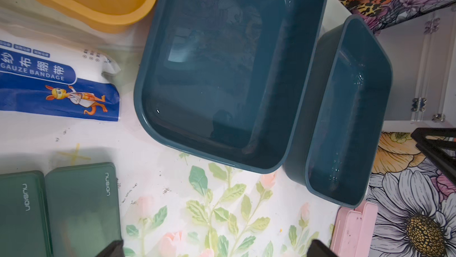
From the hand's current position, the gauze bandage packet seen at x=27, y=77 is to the left.
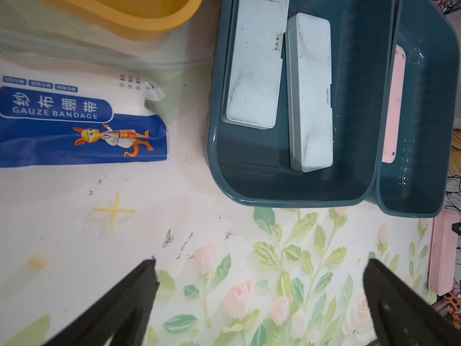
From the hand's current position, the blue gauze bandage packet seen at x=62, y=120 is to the left.
